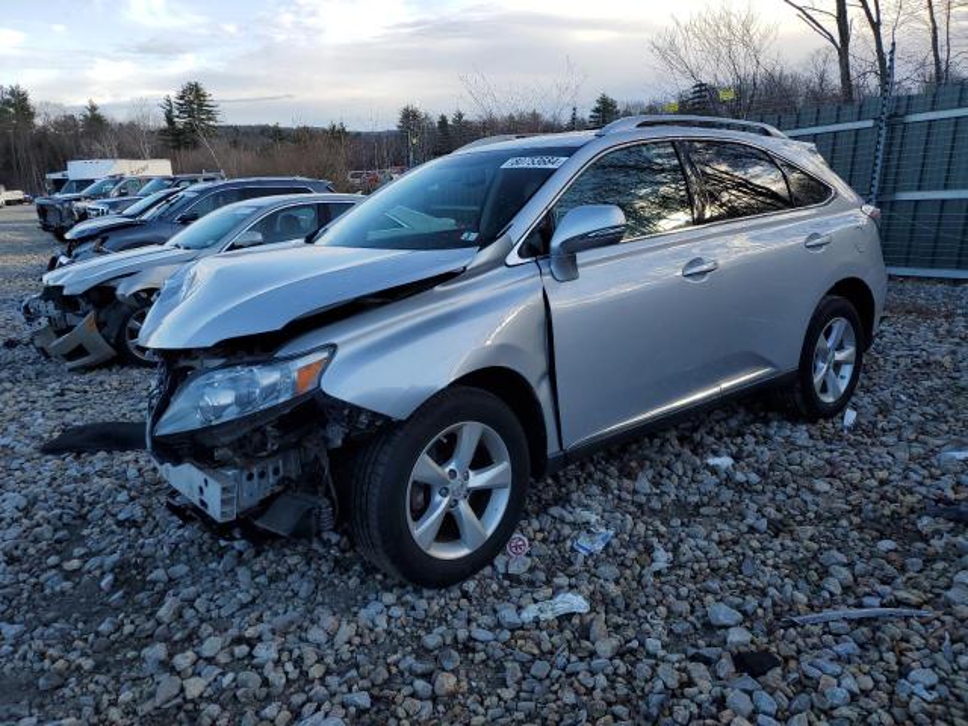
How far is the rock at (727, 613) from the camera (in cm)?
280.7
